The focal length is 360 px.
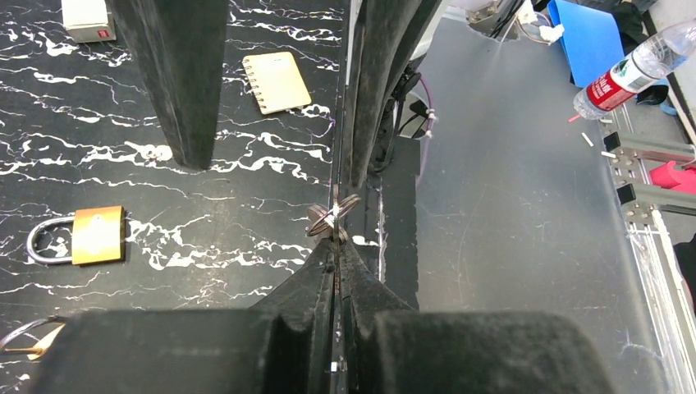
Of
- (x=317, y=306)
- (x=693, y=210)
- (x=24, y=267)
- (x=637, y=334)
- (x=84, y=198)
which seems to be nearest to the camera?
(x=317, y=306)

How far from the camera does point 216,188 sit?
0.481 meters

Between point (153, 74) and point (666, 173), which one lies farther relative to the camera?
point (666, 173)

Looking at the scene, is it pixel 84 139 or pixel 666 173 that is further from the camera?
pixel 666 173

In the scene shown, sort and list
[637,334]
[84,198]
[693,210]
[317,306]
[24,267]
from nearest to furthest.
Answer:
[317,306] < [24,267] < [84,198] < [637,334] < [693,210]

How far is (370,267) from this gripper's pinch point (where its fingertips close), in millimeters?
344

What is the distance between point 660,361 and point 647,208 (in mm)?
256

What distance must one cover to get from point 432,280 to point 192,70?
0.460 meters

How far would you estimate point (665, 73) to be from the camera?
0.555 metres

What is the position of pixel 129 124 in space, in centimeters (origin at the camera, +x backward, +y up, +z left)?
(-48.9, 10.6, 29.5)

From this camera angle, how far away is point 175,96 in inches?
3.46

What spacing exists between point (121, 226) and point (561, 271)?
0.628 meters

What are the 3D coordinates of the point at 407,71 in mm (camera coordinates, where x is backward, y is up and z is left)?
(-455, 166, -85)

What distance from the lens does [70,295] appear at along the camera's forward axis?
39.9cm

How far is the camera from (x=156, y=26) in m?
0.077

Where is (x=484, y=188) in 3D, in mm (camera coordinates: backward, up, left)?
(-572, 20, -231)

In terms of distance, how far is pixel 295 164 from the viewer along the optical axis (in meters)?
0.517

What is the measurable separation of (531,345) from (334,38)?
669 millimetres

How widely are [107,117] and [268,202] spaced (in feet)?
0.832

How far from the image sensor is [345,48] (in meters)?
0.623

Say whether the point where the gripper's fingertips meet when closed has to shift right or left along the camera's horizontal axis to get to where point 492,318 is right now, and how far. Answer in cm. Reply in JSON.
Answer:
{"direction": "right", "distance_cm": 1.7}

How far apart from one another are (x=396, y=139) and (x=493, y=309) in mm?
290

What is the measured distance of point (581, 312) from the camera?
1.731ft

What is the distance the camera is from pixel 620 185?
636 millimetres

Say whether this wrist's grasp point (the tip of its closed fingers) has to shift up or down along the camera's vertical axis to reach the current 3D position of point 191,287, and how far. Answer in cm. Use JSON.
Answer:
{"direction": "down", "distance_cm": 8.8}

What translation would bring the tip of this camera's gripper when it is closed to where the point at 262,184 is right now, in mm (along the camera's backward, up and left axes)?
(-347, 40, 108)

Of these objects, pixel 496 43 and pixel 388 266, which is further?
pixel 496 43
